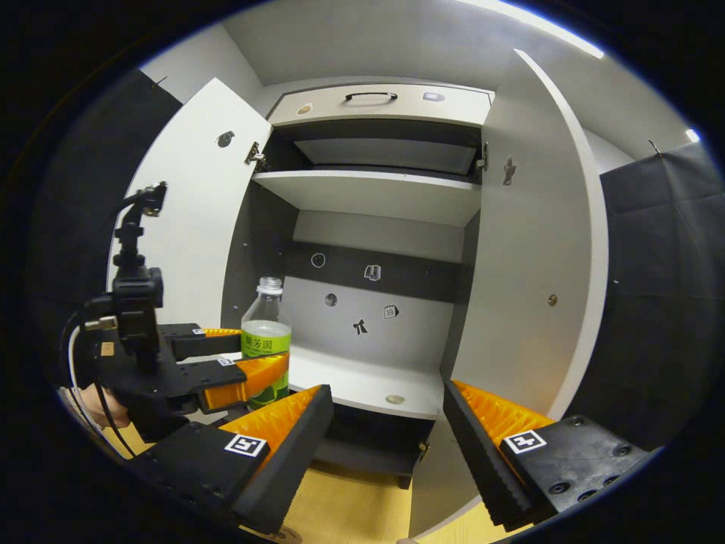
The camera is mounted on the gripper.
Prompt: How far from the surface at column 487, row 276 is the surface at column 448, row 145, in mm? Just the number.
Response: 390

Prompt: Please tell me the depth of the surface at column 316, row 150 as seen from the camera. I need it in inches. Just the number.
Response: 24

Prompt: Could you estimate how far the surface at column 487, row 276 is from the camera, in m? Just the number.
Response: 0.28

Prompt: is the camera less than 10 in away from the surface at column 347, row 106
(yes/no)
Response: No

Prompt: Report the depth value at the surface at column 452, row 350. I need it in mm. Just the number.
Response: 488

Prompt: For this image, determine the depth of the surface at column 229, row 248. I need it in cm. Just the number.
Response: 44

